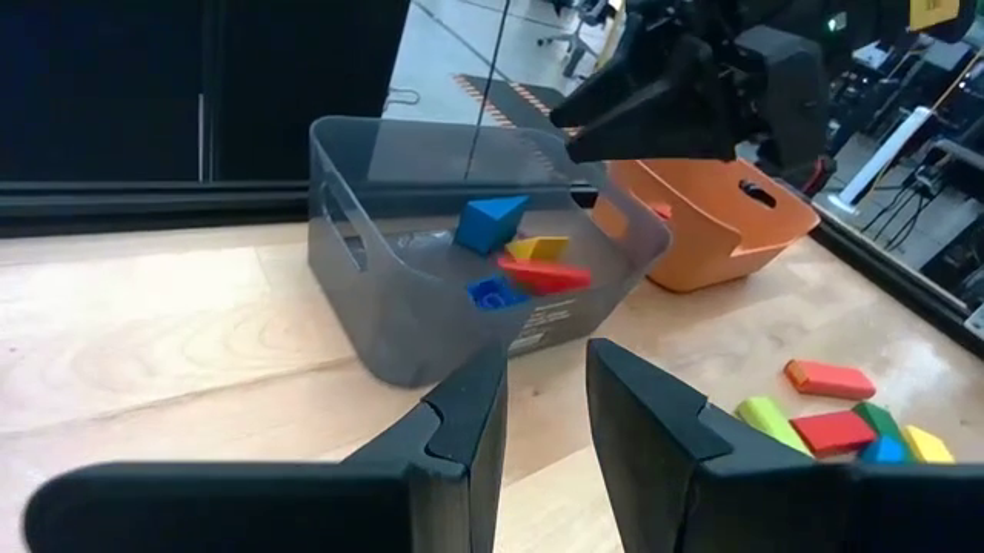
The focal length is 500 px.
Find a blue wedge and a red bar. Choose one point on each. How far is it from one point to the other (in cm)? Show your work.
Blue wedge: at (489, 223), depth ≈ 35.5 cm
Red bar: at (541, 275), depth ≈ 33.8 cm
Offset in the image plane ≈ 5.2 cm
Depth offset = 35.5 - 33.8 = 1.7 cm
Distance = √(offset in the image plane² + depth offset²) = √(5.2² + 1.7²) = 5.5 cm
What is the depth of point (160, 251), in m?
0.271
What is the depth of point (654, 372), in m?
0.085
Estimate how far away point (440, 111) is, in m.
2.703
